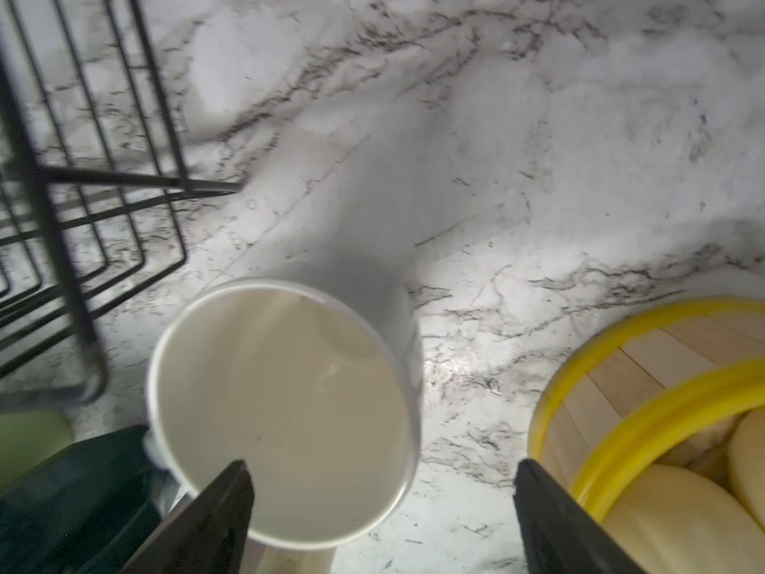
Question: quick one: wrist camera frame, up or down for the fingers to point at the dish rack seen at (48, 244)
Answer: up

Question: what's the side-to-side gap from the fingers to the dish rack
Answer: 7.0 centimeters to the left

